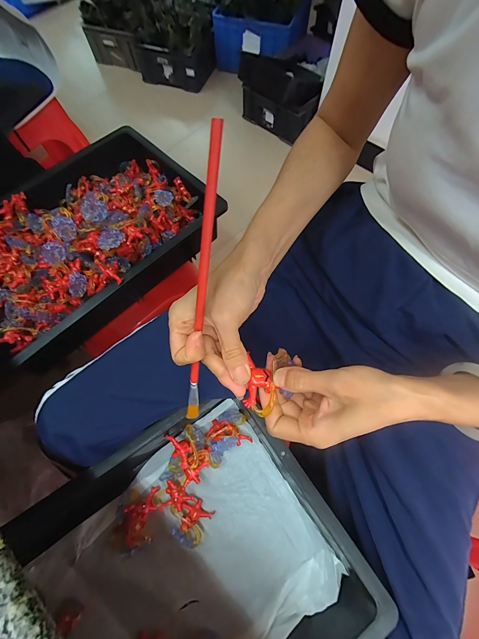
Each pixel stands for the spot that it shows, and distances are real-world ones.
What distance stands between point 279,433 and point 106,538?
1.086 feet

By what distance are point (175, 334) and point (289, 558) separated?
0.36 m

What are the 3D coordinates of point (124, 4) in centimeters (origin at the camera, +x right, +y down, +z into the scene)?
(-64.3, -176.1, 158.3)

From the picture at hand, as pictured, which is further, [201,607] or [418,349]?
[201,607]

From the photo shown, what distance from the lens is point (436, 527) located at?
33.9 centimetres

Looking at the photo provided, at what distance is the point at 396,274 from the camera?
294mm

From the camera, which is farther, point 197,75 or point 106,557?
point 197,75

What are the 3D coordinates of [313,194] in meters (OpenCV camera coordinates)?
(0.080, -0.135, 0.305)

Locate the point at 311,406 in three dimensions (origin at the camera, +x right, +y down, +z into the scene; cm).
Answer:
(6.5, 7.8, 25.5)

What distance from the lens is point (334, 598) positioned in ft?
1.14

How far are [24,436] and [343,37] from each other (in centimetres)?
176.6

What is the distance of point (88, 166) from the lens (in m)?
0.58

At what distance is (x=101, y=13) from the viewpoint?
5.395ft

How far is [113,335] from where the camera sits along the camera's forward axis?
0.57 meters

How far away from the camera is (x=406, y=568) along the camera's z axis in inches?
12.80

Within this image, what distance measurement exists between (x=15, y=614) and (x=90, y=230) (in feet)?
1.42

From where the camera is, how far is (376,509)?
1.153 feet

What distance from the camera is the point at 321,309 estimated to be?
1.256ft

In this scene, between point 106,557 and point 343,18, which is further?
point 343,18

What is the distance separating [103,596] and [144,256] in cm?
47.6

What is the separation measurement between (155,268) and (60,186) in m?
0.30

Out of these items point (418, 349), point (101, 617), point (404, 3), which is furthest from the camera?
point (101, 617)

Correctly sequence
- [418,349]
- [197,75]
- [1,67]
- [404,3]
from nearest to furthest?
[404,3], [418,349], [1,67], [197,75]
